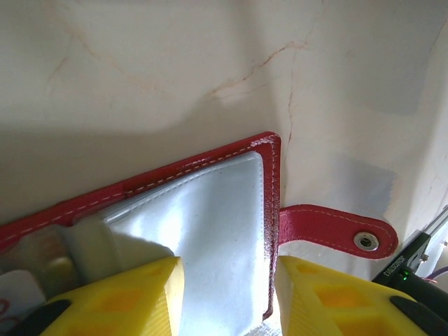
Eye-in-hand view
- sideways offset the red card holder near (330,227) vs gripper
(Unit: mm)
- Close to 47 millimeters right.
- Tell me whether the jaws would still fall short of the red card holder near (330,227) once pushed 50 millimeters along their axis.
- no
